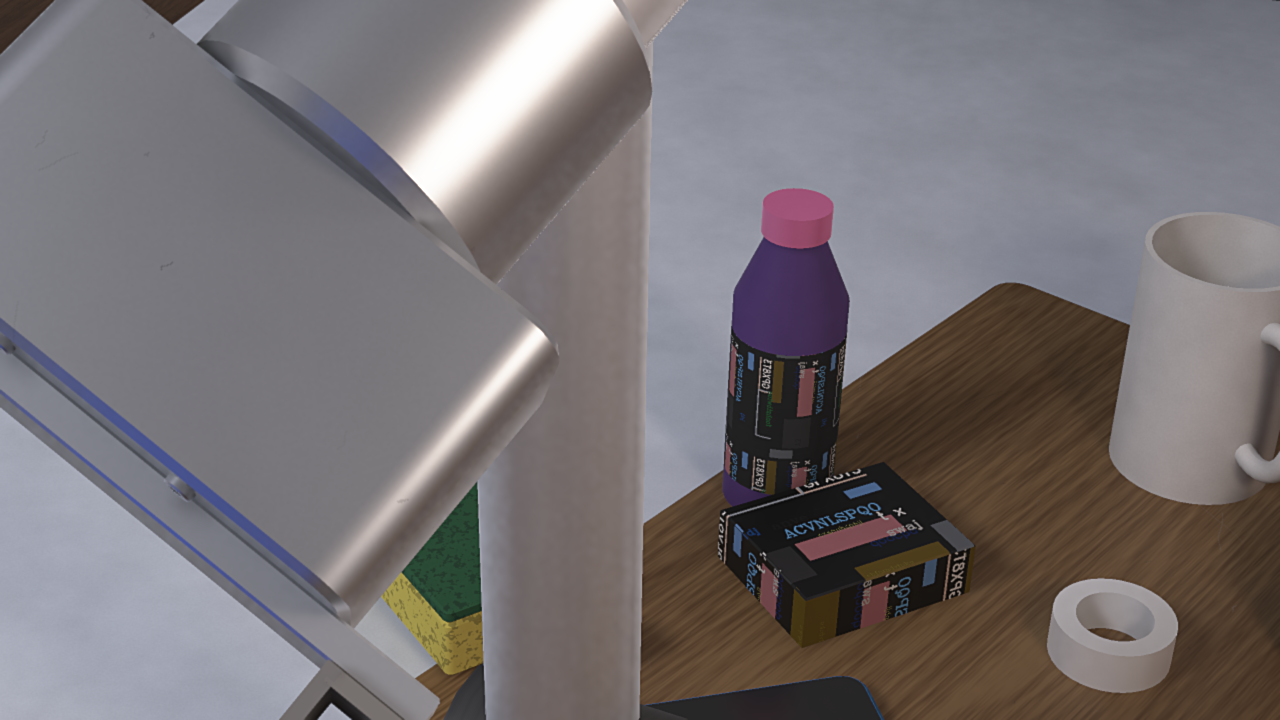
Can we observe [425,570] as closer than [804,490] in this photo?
Yes

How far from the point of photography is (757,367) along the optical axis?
34.60 inches

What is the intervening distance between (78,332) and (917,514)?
0.625m

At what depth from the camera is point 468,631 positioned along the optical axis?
814 mm

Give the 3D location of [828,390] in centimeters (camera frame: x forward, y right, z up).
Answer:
(88.8, 8.2, -1.3)

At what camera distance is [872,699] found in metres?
0.805

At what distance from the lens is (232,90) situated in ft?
0.998

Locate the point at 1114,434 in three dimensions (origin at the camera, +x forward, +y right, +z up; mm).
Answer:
(961, 224, -35)

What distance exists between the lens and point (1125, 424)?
947mm

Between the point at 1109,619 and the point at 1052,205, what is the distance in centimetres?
39.4

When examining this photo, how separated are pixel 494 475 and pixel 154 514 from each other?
259 mm

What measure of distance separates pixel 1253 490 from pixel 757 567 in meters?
0.249

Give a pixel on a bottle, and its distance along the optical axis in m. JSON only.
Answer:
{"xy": [786, 353], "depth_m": 0.870}

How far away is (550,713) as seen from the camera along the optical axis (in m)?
0.592

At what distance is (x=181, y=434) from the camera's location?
0.290 metres

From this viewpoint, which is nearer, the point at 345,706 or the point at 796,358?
the point at 345,706

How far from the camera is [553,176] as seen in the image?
319 mm
